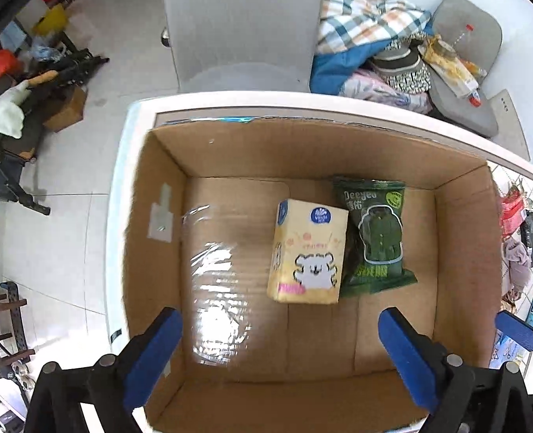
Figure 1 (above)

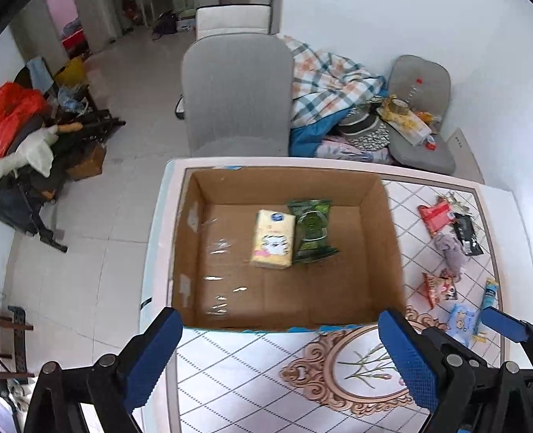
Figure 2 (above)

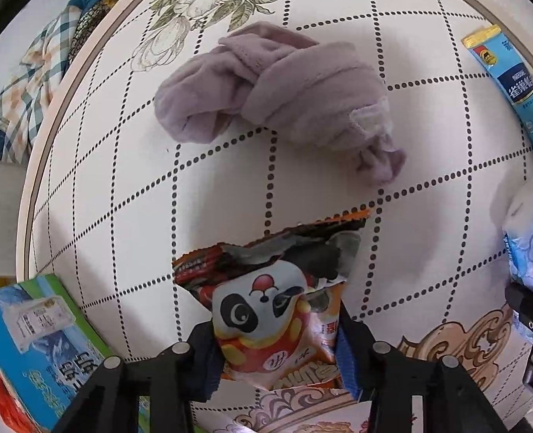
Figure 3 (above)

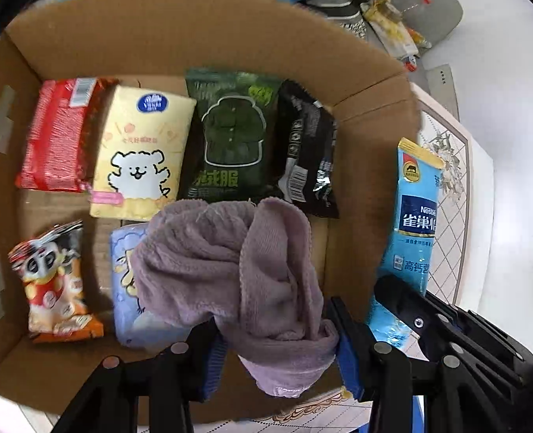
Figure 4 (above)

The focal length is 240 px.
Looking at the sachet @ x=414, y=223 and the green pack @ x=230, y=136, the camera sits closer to the sachet.
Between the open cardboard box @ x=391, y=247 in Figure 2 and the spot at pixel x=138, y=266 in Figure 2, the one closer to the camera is the open cardboard box @ x=391, y=247 in Figure 2.
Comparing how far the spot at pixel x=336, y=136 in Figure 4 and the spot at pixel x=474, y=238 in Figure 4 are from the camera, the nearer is the spot at pixel x=336, y=136 in Figure 4.
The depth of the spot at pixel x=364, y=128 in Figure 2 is 961 mm.
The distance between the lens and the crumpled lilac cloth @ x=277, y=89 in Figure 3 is 80 mm.
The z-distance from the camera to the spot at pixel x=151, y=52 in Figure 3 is 122 mm.
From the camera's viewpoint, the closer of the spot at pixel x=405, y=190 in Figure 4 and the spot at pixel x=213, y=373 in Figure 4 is the spot at pixel x=213, y=373 in Figure 4.
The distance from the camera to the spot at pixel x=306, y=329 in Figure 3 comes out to 79 mm.
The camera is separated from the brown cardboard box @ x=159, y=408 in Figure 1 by 146 mm.
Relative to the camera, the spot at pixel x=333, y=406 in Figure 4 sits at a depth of 285 mm.
